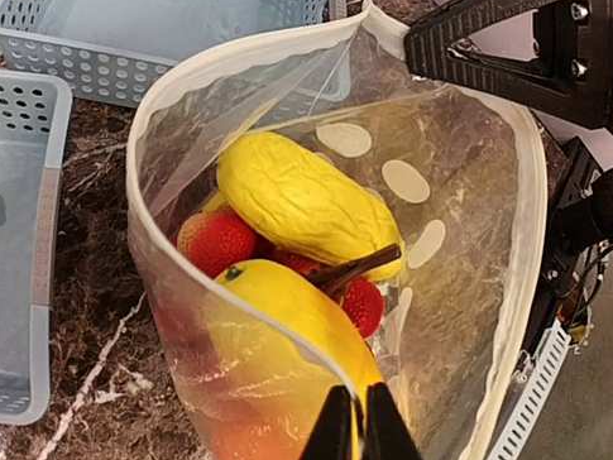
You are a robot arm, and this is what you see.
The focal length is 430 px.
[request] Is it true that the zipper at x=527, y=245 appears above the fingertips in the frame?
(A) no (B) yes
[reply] B
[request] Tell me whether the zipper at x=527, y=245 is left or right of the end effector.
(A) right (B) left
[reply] A
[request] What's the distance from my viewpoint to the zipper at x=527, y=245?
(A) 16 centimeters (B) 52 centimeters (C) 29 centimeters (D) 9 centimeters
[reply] A
